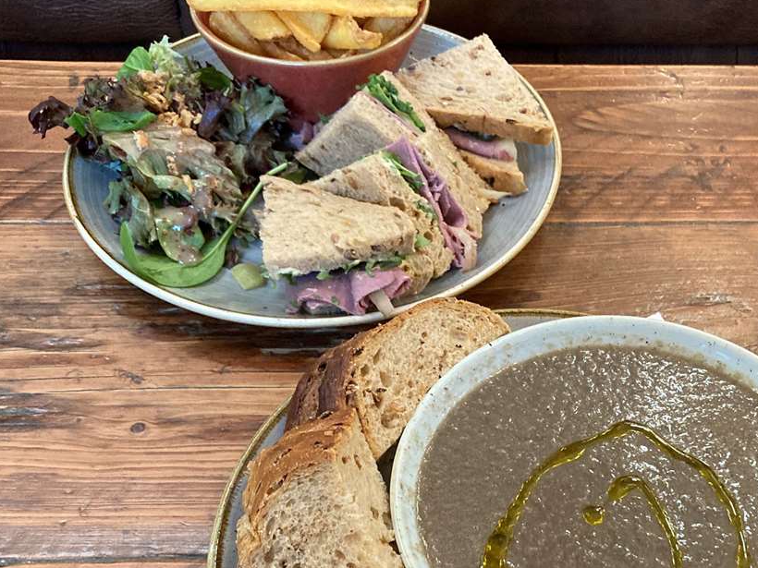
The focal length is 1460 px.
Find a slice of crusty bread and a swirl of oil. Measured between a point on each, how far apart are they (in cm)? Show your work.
Slice of crusty bread: pixel (343, 563), depth ≈ 54.6 cm
Swirl of oil: pixel (571, 455), depth ≈ 57.7 cm
Gap across the image ≈ 9.6 cm
Depth gap = 57.7 - 54.6 = 3.1 cm
Total distance = √(gap across the image² + depth gap²) = √(9.6² + 3.1²) = 10.1 cm
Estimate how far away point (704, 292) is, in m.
0.75
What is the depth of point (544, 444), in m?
0.58
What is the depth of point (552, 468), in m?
0.57
